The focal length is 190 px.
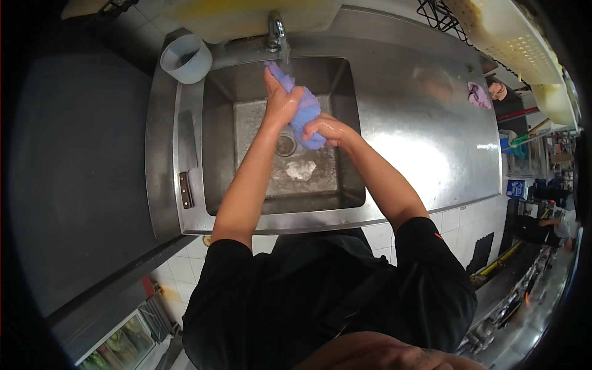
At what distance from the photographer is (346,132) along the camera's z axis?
0.394 meters

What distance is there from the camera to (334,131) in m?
0.387

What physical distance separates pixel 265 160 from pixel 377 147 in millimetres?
380

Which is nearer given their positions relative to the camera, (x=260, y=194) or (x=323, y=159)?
(x=260, y=194)

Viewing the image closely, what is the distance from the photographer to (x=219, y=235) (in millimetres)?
331

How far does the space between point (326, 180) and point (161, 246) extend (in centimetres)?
75.2

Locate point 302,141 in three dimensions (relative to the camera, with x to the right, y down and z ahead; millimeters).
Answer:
(8, -79, 403)

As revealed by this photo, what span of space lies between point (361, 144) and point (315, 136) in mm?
100

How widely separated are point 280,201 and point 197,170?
462 mm

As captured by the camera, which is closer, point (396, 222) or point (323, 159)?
point (396, 222)

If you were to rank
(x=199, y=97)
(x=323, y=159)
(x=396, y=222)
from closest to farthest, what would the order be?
(x=396, y=222) < (x=199, y=97) < (x=323, y=159)

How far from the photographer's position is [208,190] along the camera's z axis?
0.578m

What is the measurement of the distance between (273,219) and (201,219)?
0.280m

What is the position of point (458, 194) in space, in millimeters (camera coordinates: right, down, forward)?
(659, 65, 576)

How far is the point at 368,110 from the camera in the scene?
55.8 centimetres

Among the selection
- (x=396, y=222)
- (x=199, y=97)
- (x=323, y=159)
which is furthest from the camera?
(x=323, y=159)

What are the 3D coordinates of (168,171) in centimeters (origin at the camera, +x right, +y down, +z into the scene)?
(-43.0, -2.2, 51.7)

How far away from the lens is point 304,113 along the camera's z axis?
14.43 inches

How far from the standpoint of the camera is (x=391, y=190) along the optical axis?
352 millimetres

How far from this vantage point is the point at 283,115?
351 mm

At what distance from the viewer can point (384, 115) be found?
56.3cm

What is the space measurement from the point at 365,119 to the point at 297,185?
471mm
